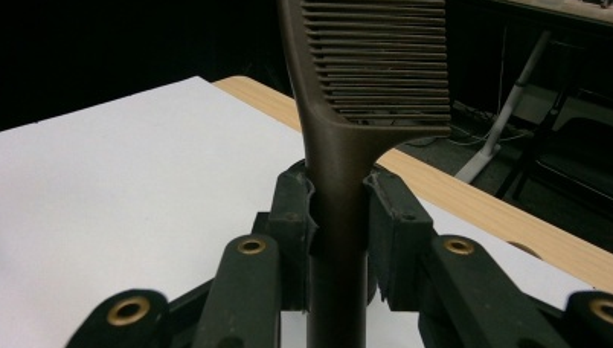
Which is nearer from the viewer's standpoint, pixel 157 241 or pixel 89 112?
pixel 157 241

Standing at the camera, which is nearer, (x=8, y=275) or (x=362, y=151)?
(x=362, y=151)

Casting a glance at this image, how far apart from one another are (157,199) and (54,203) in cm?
9.8

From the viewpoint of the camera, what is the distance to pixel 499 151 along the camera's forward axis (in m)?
1.688

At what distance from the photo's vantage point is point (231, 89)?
0.591m

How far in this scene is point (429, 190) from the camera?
41.6 cm

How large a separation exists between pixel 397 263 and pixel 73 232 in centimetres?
33.2

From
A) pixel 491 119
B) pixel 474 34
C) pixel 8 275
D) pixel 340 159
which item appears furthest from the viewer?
pixel 491 119

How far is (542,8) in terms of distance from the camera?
0.805 meters

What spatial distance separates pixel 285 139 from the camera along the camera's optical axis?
45.1 cm

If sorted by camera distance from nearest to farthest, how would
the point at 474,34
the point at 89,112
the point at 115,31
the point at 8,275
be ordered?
the point at 8,275
the point at 89,112
the point at 115,31
the point at 474,34

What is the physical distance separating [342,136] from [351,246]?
30 mm

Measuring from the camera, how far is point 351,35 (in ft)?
0.312

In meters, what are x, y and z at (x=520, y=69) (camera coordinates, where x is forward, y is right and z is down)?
(1.522, 0.995, -0.485)

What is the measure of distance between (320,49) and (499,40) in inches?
70.75

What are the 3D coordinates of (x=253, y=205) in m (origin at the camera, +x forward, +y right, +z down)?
(0.349, -0.055, 0.033)

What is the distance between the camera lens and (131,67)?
4.024 feet

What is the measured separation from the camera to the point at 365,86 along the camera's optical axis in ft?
0.313

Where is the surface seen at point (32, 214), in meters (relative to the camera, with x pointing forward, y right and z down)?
(0.317, -0.263, 0.039)

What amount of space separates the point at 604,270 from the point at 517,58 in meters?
1.469

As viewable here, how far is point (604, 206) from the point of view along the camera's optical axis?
821 millimetres

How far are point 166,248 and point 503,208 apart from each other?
38.3 cm

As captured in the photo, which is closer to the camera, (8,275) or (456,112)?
(8,275)
